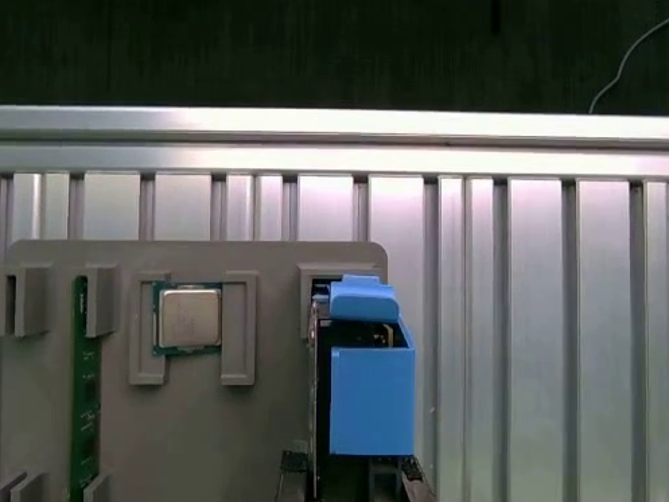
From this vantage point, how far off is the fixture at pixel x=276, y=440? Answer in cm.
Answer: About 28.4 cm from the camera.
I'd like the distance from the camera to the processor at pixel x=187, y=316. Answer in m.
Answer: It's roughly 0.274 m from the lens.
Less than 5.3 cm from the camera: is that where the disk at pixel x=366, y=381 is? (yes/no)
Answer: No.
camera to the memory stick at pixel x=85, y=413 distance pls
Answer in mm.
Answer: Somewhere near 263 mm.
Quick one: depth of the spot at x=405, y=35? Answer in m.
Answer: Maybe 1.145 m.
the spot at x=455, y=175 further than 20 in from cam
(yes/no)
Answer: No.
